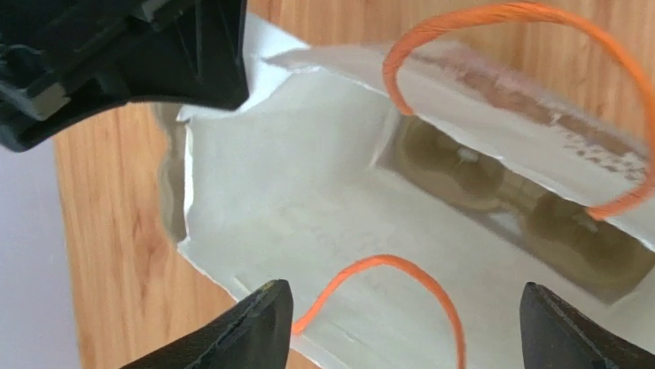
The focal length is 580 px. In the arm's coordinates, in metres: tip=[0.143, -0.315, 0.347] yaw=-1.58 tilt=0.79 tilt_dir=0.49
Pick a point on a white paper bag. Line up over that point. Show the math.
White paper bag: pixel (300, 205)
Where the gripper would land: (596, 169)
Offset right in the picture ≈ -0.152 m
Offset up in the picture ≈ -0.013 m
Picture right, in the arm's axes = (cos(yaw), sin(yaw)) = (cos(-1.58), sin(-1.58)) = (-0.009, -1.000)
Picture up, in the arm's axes = (-sin(yaw), cos(yaw)) = (1.000, -0.009)
Move = offset right × picture right + offset up × picture up = -0.152 × (-0.009, -1.000) + (-0.013) × (1.000, -0.009) = (-0.012, 0.152) m
New position = tip + move = (0.143, -0.315) + (-0.012, 0.152) = (0.131, -0.163) m
Distance to move = √((-0.012)² + 0.152²) = 0.152 m
Already lined up (within 0.02 m)? 0.152 ≥ 0.02, so no
